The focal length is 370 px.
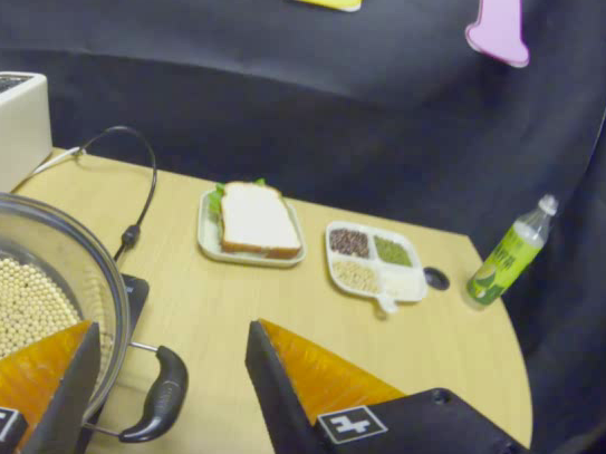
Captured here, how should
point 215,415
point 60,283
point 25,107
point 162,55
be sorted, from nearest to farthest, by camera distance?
point 60,283 → point 215,415 → point 25,107 → point 162,55

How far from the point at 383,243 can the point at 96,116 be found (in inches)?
22.92

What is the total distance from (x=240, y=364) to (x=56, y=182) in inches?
15.85

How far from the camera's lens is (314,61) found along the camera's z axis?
58.0 cm

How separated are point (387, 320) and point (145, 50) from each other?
0.62 meters

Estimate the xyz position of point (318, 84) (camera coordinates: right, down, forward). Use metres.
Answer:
(0.043, -0.285, 0.605)

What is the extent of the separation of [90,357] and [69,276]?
0.531 feet

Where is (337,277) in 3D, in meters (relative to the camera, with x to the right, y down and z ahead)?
(0.048, 0.074, 0.472)

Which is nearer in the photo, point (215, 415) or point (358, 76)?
point (215, 415)

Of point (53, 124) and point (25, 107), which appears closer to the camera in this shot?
point (25, 107)

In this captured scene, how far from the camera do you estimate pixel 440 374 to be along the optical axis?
403 mm

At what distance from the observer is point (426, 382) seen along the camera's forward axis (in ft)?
1.28

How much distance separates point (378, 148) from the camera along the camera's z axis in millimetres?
699

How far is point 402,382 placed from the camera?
14.99 inches

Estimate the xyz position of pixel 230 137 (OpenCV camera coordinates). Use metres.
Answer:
(-0.132, -0.190, 0.647)

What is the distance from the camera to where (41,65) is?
47.3 cm

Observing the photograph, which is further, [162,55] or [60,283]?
[162,55]

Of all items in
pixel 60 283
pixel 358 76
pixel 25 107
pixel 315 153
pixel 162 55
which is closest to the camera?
pixel 60 283

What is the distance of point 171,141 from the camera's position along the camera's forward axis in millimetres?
631

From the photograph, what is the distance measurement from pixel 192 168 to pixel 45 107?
319 mm

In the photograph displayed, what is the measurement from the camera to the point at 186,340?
33.8 centimetres

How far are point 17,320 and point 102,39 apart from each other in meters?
0.57

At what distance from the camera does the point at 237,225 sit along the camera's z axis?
0.45m
